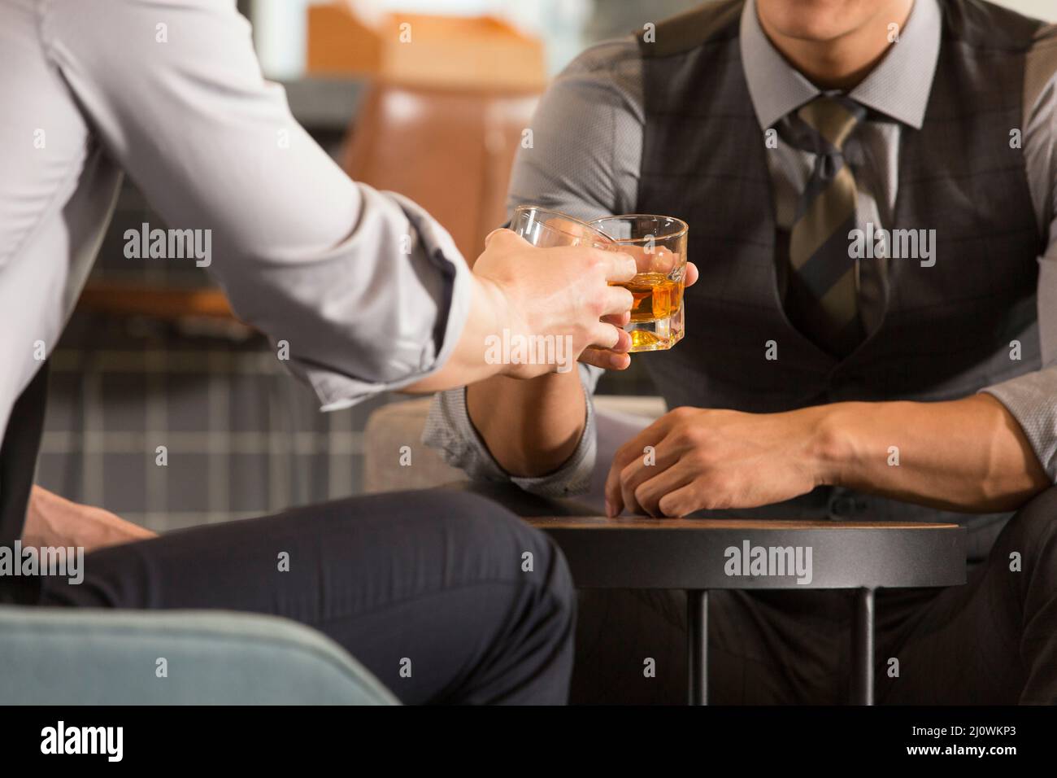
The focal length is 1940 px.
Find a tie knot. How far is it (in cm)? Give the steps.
Pixel: (832, 119)
Edge pixels: (797, 111), (856, 124)
Size in pixels = sqrt((856 - 797)^2 + (124 - 111)^2) = 60 px
True size: about 6.2 cm
Depth = focal length * true size / size in pixels = 1940 * 6.2 / 60 = 200.5 cm
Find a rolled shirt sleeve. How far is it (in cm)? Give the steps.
Pixel: (481, 461)
Edge pixels: (422, 433), (595, 456)
Size in pixels = sqrt((595 - 422)^2 + (456 - 433)^2) = 175 px
True size: about 16.5 cm
Depth = focal length * true size / size in pixels = 1940 * 16.5 / 175 = 182.9 cm
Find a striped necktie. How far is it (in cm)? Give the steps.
Pixel: (824, 229)
Edge pixels: (823, 95), (828, 351)
Size in pixels = sqrt((828 - 823)^2 + (351 - 95)^2) = 256 px
True size: about 26.2 cm
Depth = focal length * true size / size in pixels = 1940 * 26.2 / 256 = 198.5 cm
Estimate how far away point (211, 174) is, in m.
1.24
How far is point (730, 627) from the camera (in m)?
1.96
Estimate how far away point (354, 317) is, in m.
1.28
